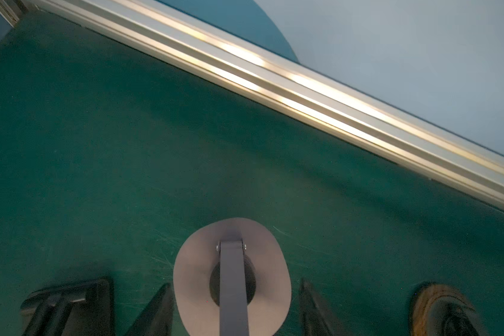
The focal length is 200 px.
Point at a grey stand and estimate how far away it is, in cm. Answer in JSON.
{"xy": [233, 291], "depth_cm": 10.4}
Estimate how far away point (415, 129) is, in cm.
19.9
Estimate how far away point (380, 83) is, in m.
0.198
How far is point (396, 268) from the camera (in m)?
0.245
